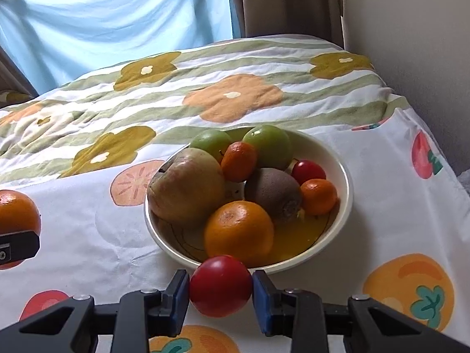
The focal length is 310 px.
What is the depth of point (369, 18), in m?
0.968
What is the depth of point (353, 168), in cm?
33.0
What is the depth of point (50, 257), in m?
0.315
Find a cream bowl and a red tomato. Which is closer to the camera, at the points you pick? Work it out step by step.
Cream bowl: pixel (340, 214), depth ≈ 24.9 cm
Red tomato: pixel (221, 291), depth ≈ 13.2 cm
Compare the depths: 13.2 < 24.9
Answer: red tomato
